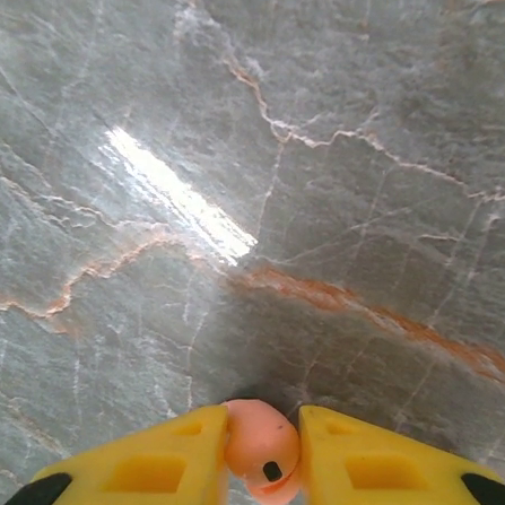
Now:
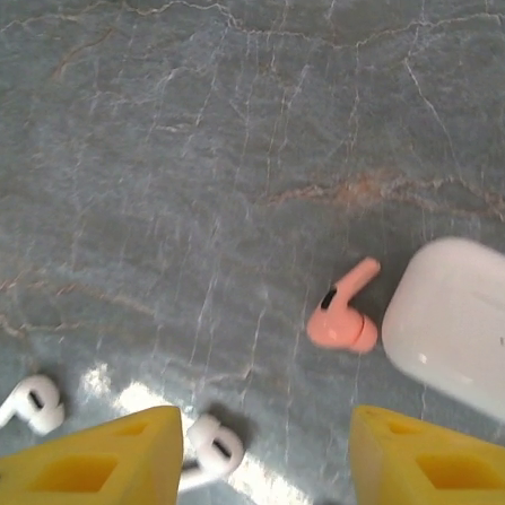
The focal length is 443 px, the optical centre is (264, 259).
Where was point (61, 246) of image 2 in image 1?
out of view
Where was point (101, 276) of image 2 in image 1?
out of view
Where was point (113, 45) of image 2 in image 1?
out of view
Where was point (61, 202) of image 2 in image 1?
out of view
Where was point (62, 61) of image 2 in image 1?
out of view
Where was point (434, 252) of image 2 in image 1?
out of view
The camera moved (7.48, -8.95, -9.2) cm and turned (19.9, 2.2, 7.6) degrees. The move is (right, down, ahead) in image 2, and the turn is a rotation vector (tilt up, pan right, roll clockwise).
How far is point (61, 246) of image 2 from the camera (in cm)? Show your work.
Same point in image 1: out of view, so can't triangulate
Estimated depth ≈ 17.2 cm
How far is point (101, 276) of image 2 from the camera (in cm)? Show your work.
Same point in image 1: out of view, so can't triangulate
Estimated depth ≈ 16.9 cm
